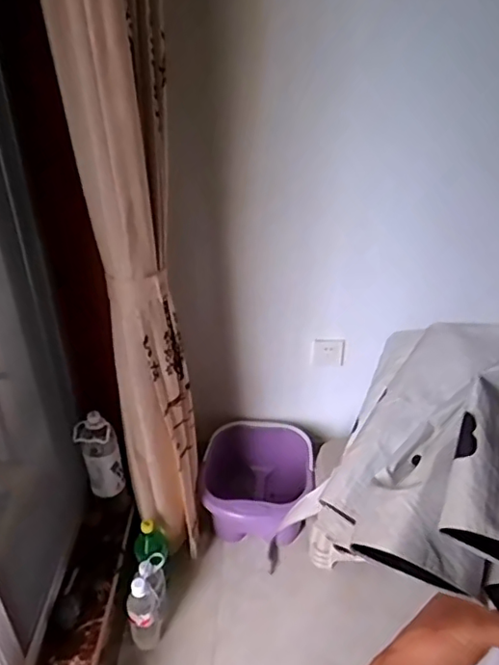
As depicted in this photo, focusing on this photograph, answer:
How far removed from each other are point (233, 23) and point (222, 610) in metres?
1.394

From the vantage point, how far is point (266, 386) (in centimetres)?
199.9

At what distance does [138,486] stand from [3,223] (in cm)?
71.0

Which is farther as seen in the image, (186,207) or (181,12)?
(186,207)

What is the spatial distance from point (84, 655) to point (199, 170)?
1191mm

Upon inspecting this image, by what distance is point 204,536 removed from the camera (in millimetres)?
1662

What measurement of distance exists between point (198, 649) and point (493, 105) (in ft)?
4.548

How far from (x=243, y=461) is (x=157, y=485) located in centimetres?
51.4

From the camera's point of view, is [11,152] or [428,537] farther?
[11,152]

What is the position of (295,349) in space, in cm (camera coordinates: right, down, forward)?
(14.6, 5.6, 183.5)

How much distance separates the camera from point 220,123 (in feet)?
4.791

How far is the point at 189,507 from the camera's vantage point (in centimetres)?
151.9

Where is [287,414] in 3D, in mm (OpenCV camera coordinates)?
(136, 295, 2047)

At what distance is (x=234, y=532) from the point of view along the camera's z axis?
164.3 cm

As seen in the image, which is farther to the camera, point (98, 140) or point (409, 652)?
point (98, 140)

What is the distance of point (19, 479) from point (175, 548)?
0.470 m

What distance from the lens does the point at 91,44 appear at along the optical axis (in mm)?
917

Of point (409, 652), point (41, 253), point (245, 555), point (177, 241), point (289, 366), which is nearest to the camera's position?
point (409, 652)

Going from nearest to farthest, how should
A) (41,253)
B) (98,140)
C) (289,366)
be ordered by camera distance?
(98,140), (41,253), (289,366)

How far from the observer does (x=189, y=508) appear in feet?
4.982

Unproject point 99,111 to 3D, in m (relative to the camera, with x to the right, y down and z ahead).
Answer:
(-0.243, -0.358, 0.973)

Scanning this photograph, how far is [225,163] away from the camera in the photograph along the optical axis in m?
1.526

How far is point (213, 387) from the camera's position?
207.2 centimetres
